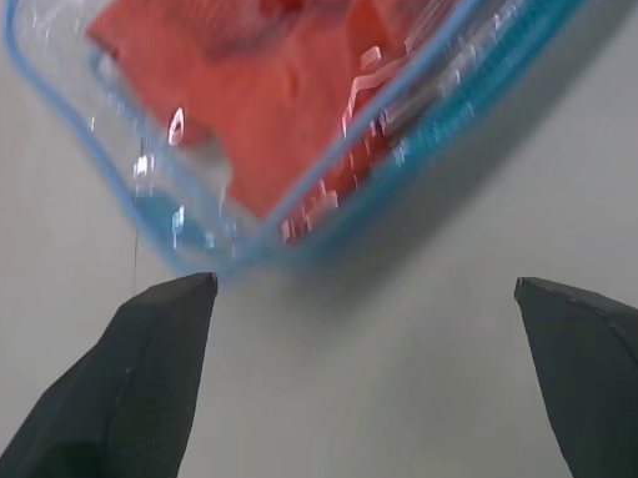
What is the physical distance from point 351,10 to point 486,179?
0.211 ft

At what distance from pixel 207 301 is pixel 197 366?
0.013 metres

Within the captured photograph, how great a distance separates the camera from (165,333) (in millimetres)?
71

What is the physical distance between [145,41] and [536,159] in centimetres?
16.4

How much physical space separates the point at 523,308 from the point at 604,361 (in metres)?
0.029

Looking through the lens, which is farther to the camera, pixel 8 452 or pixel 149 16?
pixel 149 16

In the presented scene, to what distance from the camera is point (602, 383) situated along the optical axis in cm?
7.0

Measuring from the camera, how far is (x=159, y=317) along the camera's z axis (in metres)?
0.072

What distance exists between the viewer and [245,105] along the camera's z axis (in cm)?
17.6

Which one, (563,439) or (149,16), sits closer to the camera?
(563,439)

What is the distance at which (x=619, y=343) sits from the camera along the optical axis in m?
0.066

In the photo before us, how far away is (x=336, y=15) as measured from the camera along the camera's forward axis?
0.150 metres

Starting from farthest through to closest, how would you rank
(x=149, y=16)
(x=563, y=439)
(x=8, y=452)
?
(x=149, y=16) → (x=563, y=439) → (x=8, y=452)

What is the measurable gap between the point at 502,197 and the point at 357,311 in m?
0.064

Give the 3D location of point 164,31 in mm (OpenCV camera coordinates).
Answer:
(-63, -84, 204)

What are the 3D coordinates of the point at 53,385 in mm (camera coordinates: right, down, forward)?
(-34, 19, 63)

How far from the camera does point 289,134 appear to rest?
0.527 feet

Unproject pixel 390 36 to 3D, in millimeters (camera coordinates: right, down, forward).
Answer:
(19, -55, 135)

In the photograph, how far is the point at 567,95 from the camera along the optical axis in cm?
13.9

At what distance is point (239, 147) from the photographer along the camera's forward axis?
0.177m

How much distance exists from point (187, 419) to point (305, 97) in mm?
108

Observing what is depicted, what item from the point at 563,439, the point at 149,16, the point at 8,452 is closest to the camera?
the point at 8,452
